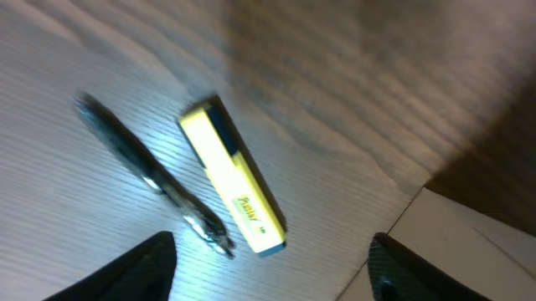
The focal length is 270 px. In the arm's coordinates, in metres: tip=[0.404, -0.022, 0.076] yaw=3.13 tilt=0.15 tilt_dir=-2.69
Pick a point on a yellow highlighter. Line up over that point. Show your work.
Yellow highlighter: pixel (213, 138)
Spot straight below the gripper: (250, 150)
Offset right in the image ≈ -0.022 m
Offset up in the image ≈ 0.015 m
Image right, in the arm's axes = (cos(yaw), sin(yaw)) = (cos(3.13), sin(3.13)) = (-1.000, 0.012)
Image up, in the arm's axes = (-sin(yaw), cos(yaw)) = (-0.012, -1.000)
Move = offset right · image right + offset up · image up = -0.022 · (-1.000, 0.012) + 0.015 · (-0.012, -1.000) = (0.022, -0.015) m
Target = tip + move = (0.404, -0.022) + (0.022, -0.015) = (0.426, -0.037) m
Length of the move = √(0.022² + (-0.015)²) = 0.027 m
Lined up before the move (within 0.02 m)? 0.027 ≥ 0.02, so no
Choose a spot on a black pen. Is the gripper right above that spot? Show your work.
Black pen: pixel (110, 130)
Spot straight below the gripper: (250, 150)
Offset right in the image ≈ -0.081 m
Offset up in the image ≈ 0.018 m
Image right, in the arm's axes = (cos(yaw), sin(yaw)) = (cos(3.13), sin(3.13)) = (-1.000, 0.012)
Image up, in the arm's axes = (-sin(yaw), cos(yaw)) = (-0.012, -1.000)
Move = offset right · image right + offset up · image up = -0.081 · (-1.000, 0.012) + 0.018 · (-0.012, -1.000) = (0.081, -0.019) m
Target = tip + move = (0.404, -0.022) + (0.081, -0.019) = (0.485, -0.041) m
Length of the move = √(0.081² + (-0.019)²) = 0.083 m
Lined up (within 0.02 m)? 0.083 ≥ 0.02, so no
